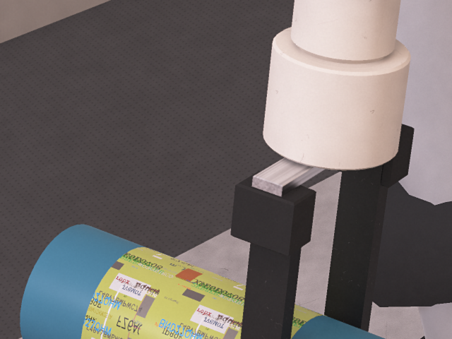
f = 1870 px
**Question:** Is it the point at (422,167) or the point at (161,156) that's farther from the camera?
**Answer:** The point at (161,156)

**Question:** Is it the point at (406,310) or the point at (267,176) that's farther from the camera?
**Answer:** The point at (406,310)

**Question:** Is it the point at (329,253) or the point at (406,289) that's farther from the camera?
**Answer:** The point at (329,253)

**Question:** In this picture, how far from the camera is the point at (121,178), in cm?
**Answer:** 349 centimetres

